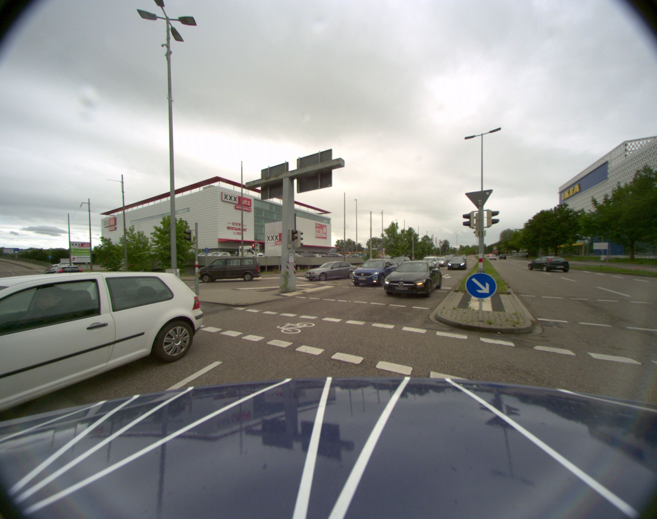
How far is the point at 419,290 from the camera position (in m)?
9.19

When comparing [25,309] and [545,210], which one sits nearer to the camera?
[25,309]

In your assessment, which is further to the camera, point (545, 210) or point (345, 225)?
point (545, 210)

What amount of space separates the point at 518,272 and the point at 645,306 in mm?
15275

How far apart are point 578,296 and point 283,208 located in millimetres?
13059

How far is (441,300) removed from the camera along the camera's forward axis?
29.7ft

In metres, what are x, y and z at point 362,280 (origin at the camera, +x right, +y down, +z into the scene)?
(1.92, 1.09, 13.69)

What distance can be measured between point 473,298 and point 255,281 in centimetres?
1731

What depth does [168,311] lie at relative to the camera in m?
3.60

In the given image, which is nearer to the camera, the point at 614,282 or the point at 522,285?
the point at 522,285

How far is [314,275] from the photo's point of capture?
16.5m

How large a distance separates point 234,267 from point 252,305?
10.4m

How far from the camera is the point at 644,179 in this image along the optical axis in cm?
3500

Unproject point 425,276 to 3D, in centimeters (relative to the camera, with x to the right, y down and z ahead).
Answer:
(392, 59, 950)

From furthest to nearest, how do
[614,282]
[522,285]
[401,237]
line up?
[401,237] → [614,282] → [522,285]

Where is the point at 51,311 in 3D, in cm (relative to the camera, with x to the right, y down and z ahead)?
(-325, 58, 269)

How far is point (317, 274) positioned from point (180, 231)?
23102mm

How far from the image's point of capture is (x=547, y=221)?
68.2 metres

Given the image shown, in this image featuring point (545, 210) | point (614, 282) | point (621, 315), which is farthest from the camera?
point (545, 210)

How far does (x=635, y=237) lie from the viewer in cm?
4246

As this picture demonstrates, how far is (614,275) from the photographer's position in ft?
63.1

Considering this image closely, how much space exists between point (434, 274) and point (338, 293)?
15.2 ft

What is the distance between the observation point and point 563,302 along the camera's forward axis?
8.18 meters
